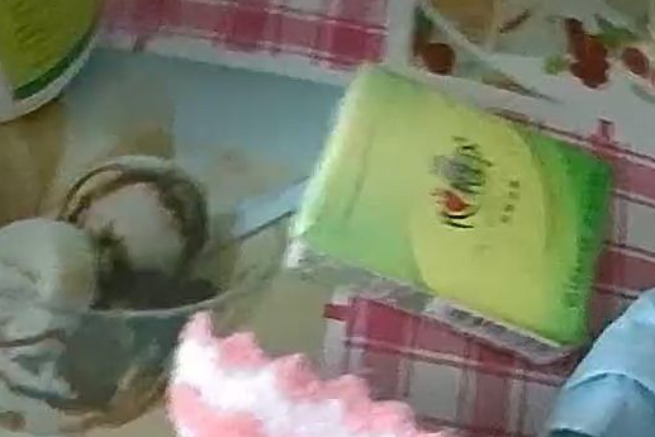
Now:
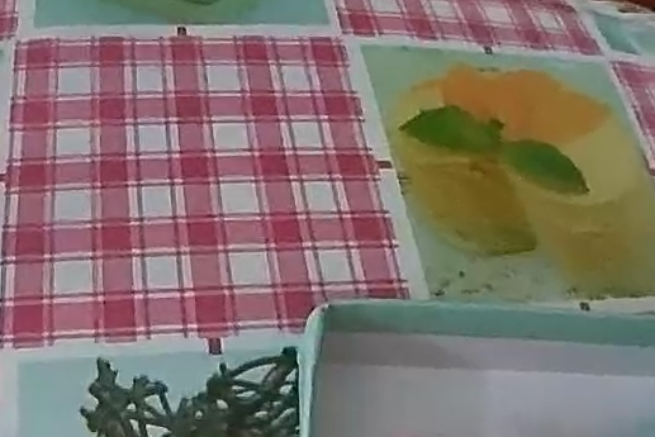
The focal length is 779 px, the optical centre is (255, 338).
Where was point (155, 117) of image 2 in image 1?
out of view
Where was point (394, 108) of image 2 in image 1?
out of view
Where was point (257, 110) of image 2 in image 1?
out of view
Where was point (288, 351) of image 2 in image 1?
out of view
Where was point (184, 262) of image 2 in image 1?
out of view
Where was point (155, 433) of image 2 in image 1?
out of view
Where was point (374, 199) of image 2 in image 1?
out of view
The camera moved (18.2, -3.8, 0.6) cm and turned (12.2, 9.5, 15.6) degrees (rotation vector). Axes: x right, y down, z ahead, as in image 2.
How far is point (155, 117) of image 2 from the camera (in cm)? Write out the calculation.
Same point in image 1: out of view, so can't triangulate
Depth ≈ 25.7 cm
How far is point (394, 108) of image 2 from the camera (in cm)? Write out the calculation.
Same point in image 1: out of view, so can't triangulate
Depth ≈ 27.2 cm
